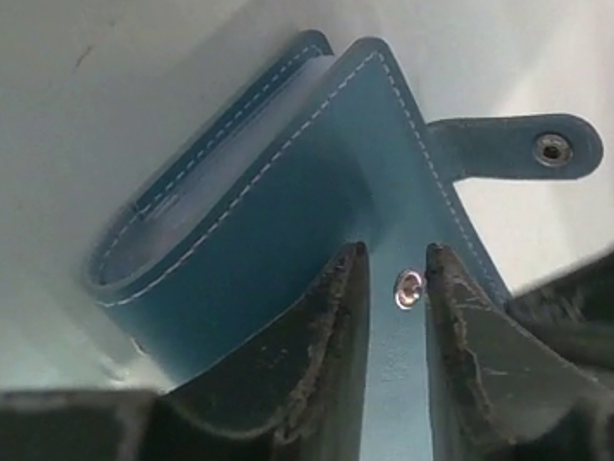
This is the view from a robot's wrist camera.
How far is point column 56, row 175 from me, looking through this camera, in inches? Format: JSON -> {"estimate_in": 5.2}
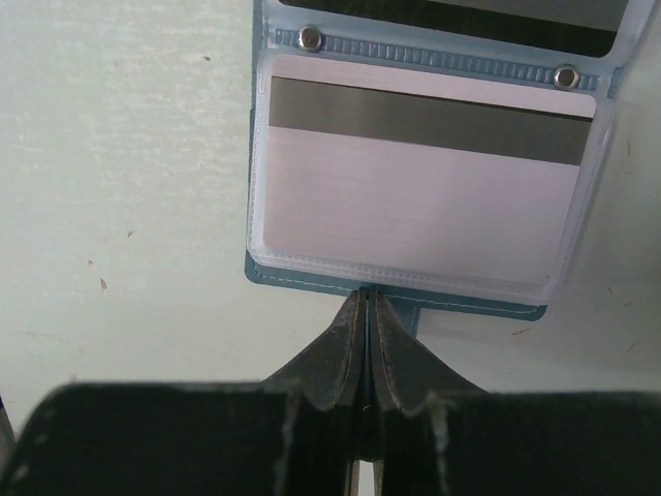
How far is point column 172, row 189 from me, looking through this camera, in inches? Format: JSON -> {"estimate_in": 6.0}
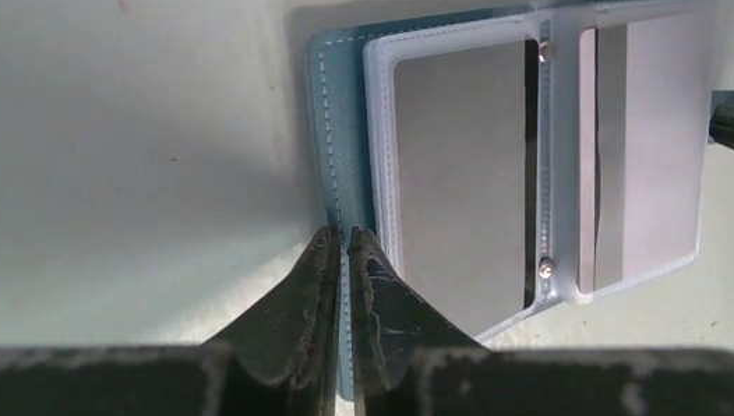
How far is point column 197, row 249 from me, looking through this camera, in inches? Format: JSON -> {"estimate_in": 5.7}
